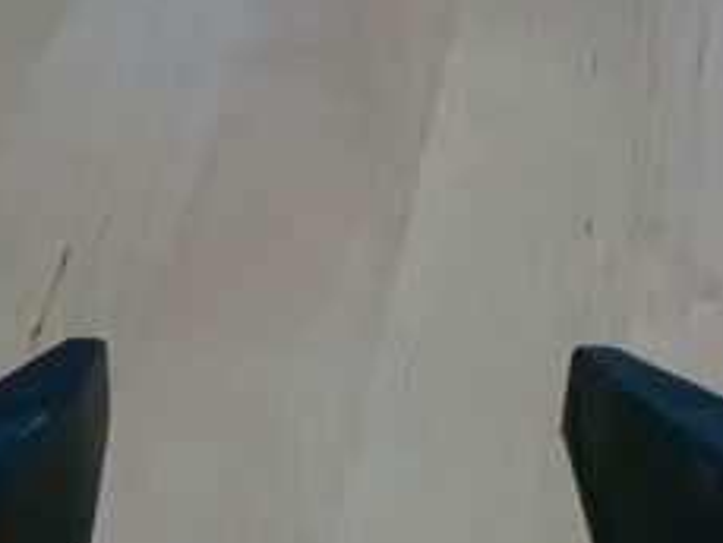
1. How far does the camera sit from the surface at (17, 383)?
The camera is separated from the surface at (17, 383) by 8.9 cm.
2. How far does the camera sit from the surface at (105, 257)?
The camera is separated from the surface at (105, 257) by 19.9 cm.
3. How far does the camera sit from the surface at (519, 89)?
The camera is separated from the surface at (519, 89) by 23.1 cm.
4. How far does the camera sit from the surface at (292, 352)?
The camera is separated from the surface at (292, 352) by 19.3 cm.
